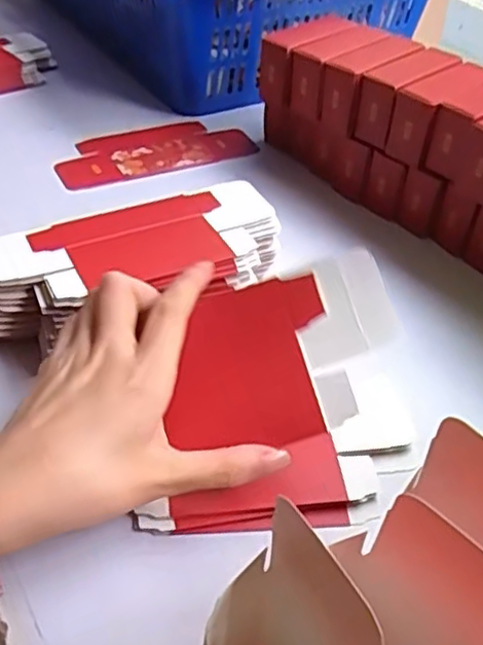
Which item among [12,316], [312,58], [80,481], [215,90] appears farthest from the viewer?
[215,90]

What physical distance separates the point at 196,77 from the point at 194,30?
42 mm

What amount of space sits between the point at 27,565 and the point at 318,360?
0.161 m

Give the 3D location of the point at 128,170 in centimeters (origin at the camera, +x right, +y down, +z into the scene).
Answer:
(-9.0, -12.2, 53.3)

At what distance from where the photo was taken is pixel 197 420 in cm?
30.2

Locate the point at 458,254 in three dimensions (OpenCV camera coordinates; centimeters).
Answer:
(16.3, -5.1, 49.0)

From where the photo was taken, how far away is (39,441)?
0.274 m

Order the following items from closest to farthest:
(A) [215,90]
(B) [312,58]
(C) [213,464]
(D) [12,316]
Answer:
(C) [213,464] → (D) [12,316] → (B) [312,58] → (A) [215,90]

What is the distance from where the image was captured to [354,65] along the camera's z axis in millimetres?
510

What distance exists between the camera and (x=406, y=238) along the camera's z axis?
0.506m

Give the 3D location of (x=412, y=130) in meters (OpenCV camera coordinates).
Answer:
(0.124, -0.139, 0.475)

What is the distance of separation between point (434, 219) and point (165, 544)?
1.040 feet

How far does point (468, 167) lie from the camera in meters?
0.458

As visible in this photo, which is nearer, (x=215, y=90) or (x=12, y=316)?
(x=12, y=316)

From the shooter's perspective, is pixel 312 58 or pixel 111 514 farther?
pixel 312 58

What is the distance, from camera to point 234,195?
1.400 feet

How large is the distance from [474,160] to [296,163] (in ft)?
0.523

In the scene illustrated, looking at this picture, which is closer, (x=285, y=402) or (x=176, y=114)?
(x=285, y=402)

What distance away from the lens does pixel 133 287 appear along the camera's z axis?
0.313 m

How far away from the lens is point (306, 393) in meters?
0.312

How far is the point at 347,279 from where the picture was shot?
30.7 cm

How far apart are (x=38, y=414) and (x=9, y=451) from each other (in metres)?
0.020

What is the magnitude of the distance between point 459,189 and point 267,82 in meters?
0.185
